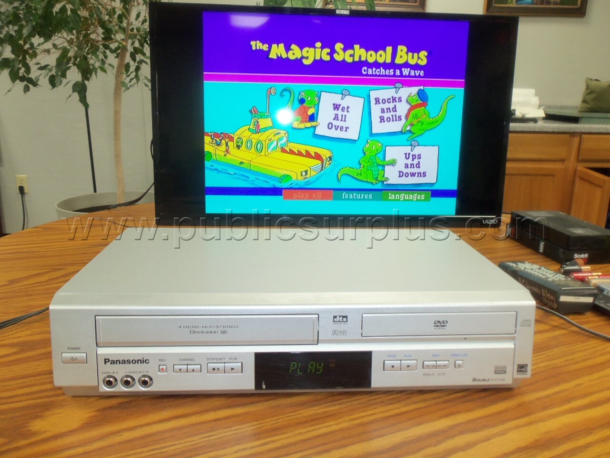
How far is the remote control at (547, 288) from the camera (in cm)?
74.3
